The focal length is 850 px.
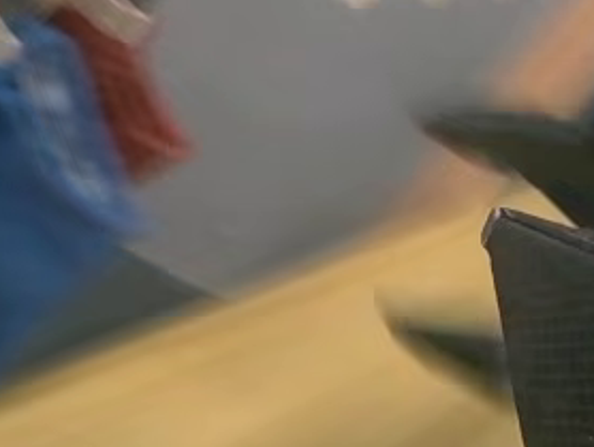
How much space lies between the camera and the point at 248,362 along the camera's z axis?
41.6 centimetres

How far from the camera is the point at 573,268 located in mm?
96

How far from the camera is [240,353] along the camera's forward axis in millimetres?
419

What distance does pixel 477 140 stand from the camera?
28.0 cm

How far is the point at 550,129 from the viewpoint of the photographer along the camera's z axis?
267 mm
